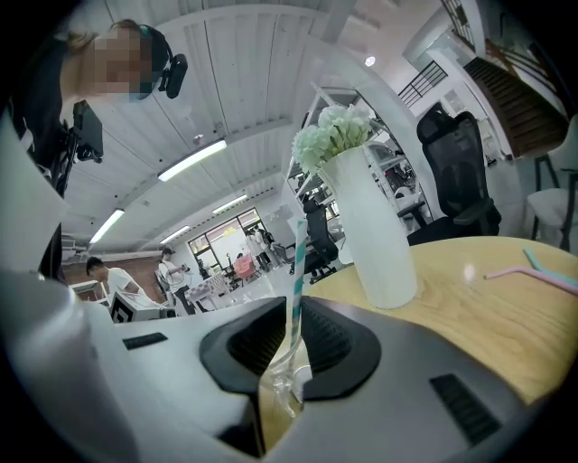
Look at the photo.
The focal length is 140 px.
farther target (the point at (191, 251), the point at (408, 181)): point at (191, 251)
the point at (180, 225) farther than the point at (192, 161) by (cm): 188
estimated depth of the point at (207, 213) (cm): 398
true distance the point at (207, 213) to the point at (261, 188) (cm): 198
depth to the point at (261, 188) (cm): 452
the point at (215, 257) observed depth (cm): 395
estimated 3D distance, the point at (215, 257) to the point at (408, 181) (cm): 658
